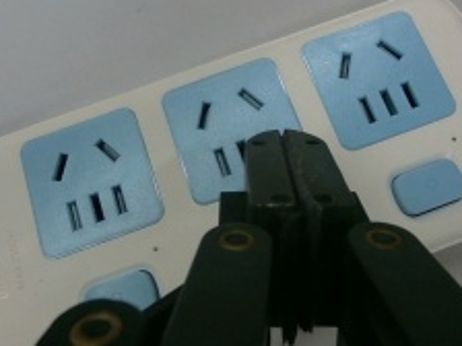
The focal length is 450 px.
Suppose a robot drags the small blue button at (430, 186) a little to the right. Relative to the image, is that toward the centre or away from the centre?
away from the centre
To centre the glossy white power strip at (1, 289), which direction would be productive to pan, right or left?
left
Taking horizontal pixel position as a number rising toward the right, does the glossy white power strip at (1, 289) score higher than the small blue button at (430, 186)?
no
